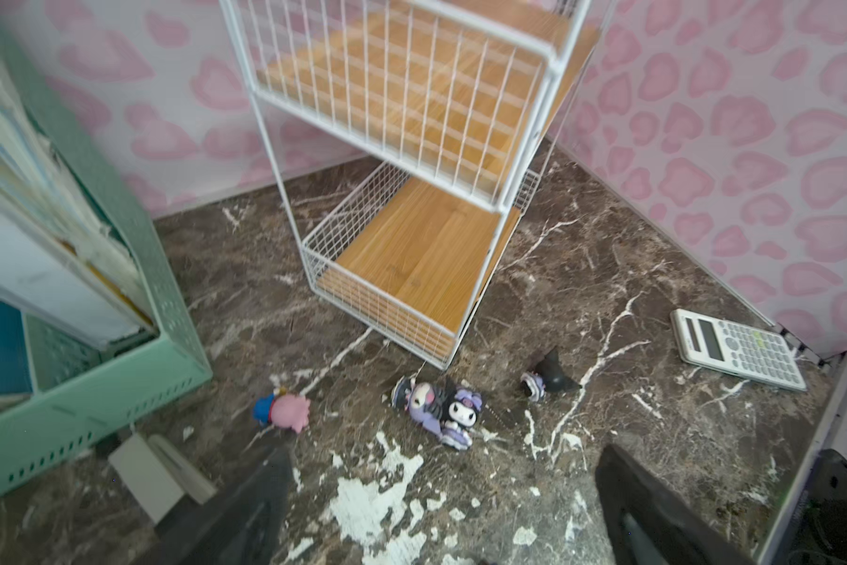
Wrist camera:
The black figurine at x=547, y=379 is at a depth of 14.5 in.
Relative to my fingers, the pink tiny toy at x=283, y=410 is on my left.
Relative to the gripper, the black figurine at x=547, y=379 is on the right.
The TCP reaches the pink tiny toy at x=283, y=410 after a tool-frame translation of 6.0 in left, 6.2 in down and 6.3 in forward.
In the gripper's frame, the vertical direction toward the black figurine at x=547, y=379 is down.
